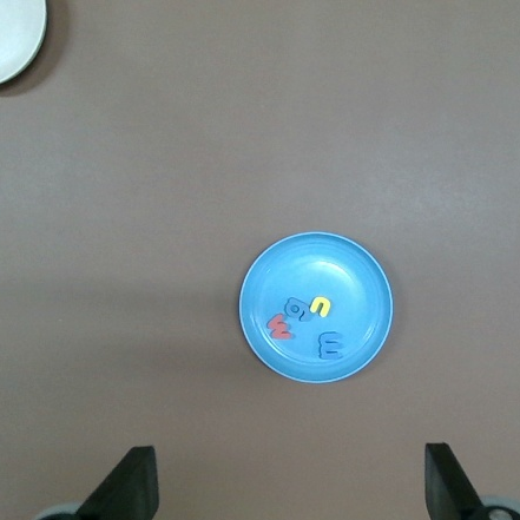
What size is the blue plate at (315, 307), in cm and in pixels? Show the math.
True size ≈ 19.7 cm
Edges: (239, 307), (392, 307)
Size in the image = 392 - 239 = 153 px
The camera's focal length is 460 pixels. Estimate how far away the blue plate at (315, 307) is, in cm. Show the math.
Depth = focal length × true size / size in the image = 460 × 19.7 / 153 = 59.2 cm
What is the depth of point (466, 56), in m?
0.579
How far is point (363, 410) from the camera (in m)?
0.627
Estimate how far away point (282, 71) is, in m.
0.582
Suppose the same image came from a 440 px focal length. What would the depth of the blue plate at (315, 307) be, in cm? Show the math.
Depth = focal length × true size / size in the image = 440 × 19.7 / 153 = 56.7 cm
